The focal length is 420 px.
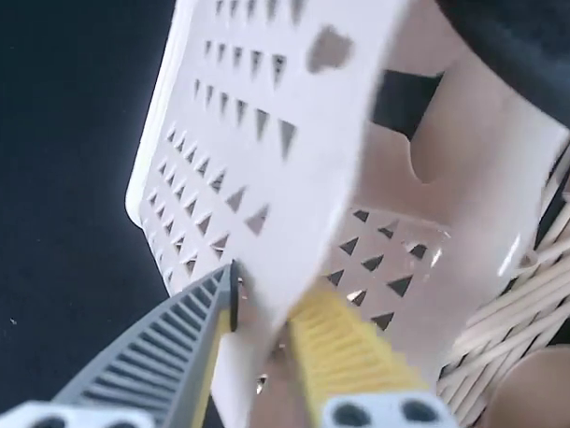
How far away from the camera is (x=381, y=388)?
81 millimetres

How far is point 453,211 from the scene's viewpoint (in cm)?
22.9

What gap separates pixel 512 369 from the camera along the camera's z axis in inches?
9.79

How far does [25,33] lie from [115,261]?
0.522ft

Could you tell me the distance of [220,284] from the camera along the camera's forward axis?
11.7 centimetres

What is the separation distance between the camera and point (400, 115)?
0.25 m

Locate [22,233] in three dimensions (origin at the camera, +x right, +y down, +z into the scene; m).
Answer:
(-0.176, 0.013, 0.284)

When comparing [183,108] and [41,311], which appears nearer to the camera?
[183,108]

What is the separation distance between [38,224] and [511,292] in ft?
0.97

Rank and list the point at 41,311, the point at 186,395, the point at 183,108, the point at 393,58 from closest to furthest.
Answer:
the point at 186,395 → the point at 183,108 → the point at 393,58 → the point at 41,311

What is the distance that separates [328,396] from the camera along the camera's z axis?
0.258 ft

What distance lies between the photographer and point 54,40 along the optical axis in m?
0.27

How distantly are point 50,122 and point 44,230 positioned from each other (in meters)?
0.07

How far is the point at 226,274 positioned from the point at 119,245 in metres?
0.17

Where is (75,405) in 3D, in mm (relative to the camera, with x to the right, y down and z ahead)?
(-36, 33, 73)

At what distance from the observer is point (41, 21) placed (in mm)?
269

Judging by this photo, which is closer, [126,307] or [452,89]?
[452,89]

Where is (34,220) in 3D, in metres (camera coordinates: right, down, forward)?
(-0.167, 0.004, 0.282)

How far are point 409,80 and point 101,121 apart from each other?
0.19m

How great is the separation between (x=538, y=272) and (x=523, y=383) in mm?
65

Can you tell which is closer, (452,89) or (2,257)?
(452,89)

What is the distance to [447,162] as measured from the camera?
23.8cm

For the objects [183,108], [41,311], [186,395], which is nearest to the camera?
[186,395]
